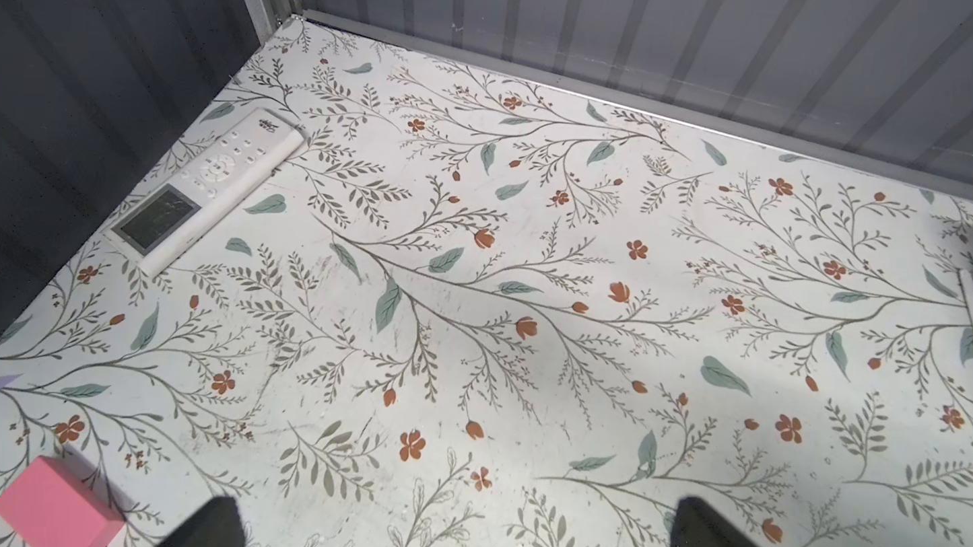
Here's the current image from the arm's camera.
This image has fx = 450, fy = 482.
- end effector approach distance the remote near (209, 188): 27 cm
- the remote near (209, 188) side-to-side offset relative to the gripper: 19 cm to the left
